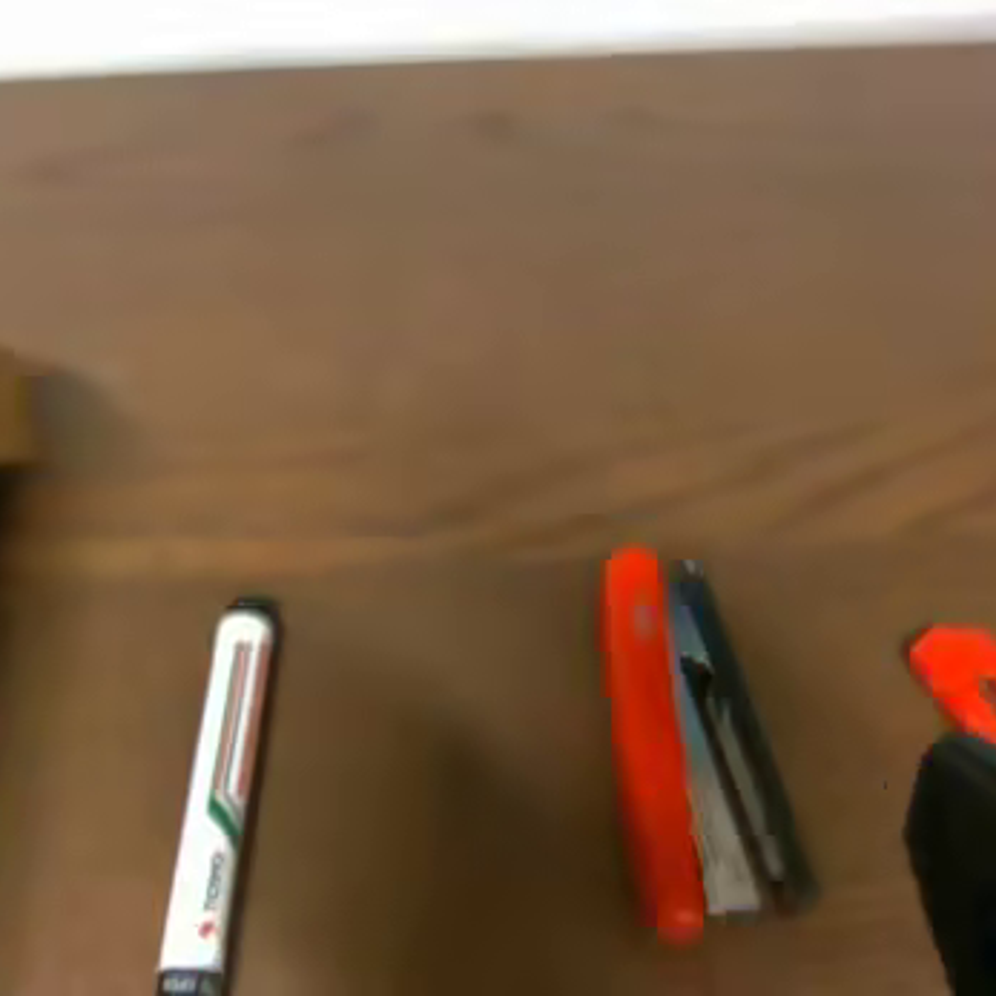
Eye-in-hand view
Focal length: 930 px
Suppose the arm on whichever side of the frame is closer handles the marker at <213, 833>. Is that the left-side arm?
yes
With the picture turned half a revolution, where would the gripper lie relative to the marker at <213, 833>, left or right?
left
